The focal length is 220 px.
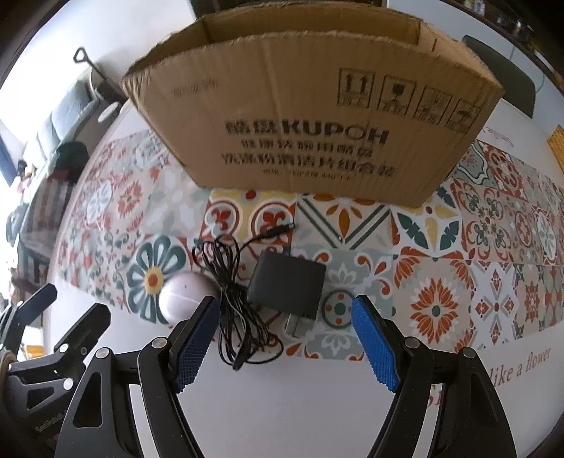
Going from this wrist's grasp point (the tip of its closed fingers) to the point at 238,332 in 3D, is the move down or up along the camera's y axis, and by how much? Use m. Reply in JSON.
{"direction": "down", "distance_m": 0.035}

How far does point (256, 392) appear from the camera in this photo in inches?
5.85

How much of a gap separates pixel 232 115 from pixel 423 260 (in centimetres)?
19.1

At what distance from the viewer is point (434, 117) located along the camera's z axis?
83 mm

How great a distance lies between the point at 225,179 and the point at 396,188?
0.154m

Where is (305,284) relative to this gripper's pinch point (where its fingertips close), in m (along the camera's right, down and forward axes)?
(0.013, -0.007, 0.019)

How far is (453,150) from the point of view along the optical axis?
9.9 cm

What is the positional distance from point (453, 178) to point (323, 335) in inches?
8.92

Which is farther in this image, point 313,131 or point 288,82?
point 313,131

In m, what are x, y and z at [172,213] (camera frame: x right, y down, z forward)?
(-0.125, -0.033, 0.217)

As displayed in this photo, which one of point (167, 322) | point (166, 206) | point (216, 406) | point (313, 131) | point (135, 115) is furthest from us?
point (135, 115)

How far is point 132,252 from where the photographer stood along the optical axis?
8.17 inches

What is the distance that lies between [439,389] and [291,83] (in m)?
0.256

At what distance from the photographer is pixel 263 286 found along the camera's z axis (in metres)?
0.151

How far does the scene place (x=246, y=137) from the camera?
0.133 metres

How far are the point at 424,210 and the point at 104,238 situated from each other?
0.390 meters

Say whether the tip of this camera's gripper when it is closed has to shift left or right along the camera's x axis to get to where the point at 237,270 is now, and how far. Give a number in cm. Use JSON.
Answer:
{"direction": "left", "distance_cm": 4.0}

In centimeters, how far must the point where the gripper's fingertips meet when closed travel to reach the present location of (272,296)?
2.0

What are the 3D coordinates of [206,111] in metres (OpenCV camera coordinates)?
(-0.049, -0.082, 0.111)

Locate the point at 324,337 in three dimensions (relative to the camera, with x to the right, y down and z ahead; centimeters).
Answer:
(3.1, 7.5, 15.9)

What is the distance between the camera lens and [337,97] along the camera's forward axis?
9.1cm

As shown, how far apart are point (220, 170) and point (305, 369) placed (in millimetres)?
183

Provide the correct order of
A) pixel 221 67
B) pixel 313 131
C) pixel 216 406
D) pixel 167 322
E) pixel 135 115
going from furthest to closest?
pixel 135 115 → pixel 167 322 → pixel 216 406 → pixel 313 131 → pixel 221 67

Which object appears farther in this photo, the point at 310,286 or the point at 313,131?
the point at 310,286

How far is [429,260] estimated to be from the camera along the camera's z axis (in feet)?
0.548

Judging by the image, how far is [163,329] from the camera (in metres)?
0.174

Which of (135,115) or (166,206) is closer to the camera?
(166,206)
